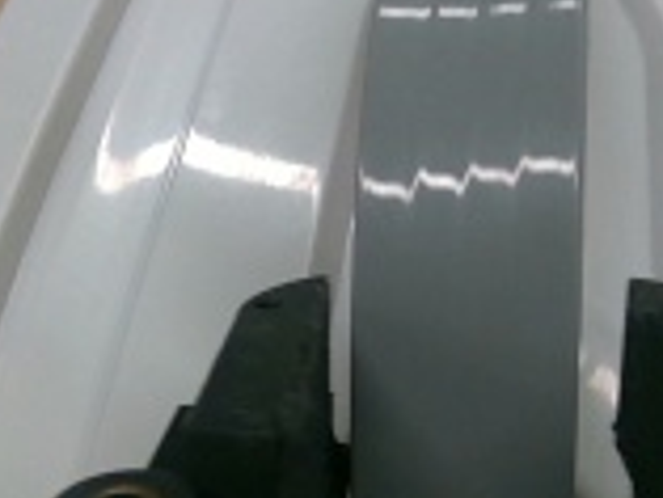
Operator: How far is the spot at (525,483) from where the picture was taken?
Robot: roughly 10.5 cm
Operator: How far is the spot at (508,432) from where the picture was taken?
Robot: roughly 10.5 cm
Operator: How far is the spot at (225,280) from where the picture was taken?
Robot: roughly 18.0 cm
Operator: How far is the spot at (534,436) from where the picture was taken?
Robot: roughly 10.5 cm
